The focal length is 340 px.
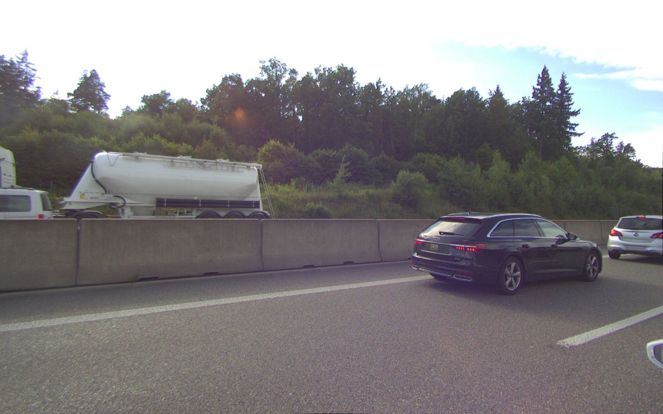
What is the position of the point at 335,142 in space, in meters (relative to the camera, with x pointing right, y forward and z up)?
(0.18, 68.45, 12.92)

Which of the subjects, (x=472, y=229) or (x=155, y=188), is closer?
(x=472, y=229)

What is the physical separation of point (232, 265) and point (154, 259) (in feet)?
5.06

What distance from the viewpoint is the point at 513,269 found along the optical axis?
246 inches

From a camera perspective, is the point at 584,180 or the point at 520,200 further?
the point at 584,180

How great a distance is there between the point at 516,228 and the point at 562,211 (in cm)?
5913

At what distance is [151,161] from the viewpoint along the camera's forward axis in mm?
16104

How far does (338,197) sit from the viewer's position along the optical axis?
3634 centimetres

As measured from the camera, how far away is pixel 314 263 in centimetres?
858

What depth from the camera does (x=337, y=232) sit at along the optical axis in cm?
912

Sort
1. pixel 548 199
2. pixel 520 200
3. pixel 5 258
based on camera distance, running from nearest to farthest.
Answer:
pixel 5 258
pixel 520 200
pixel 548 199

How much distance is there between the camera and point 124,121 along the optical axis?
4877 centimetres

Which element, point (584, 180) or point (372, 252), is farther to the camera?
point (584, 180)

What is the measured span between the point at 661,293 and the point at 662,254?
5.68 metres

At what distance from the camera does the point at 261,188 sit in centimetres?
1883

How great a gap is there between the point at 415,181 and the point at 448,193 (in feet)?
27.6

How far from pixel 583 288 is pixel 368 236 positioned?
4996 mm

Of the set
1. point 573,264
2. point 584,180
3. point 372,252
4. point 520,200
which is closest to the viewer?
point 573,264

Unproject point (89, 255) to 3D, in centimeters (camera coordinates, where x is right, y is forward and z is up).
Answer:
(-454, 633, -82)

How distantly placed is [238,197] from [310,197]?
1641cm

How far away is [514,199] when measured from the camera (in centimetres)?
5148

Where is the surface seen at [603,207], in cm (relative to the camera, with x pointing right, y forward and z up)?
(5179, 6525, 41)

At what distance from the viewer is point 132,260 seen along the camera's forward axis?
6.61m
